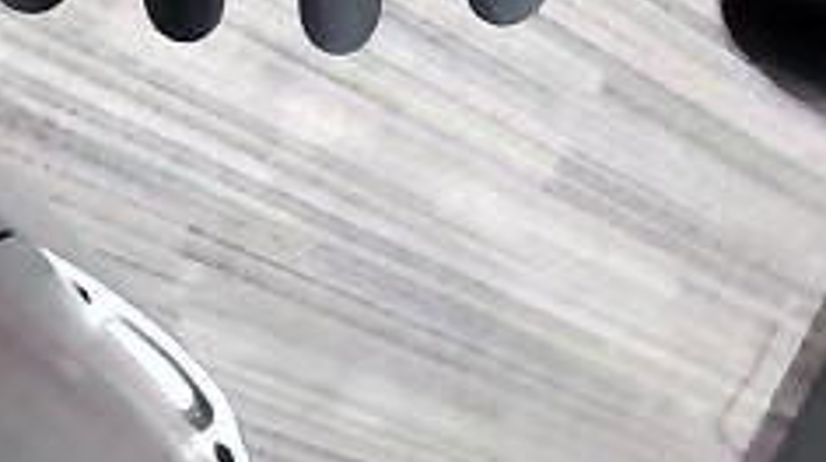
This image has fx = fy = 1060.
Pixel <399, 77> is 0 mm above the floor.
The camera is 612 mm above the floor.
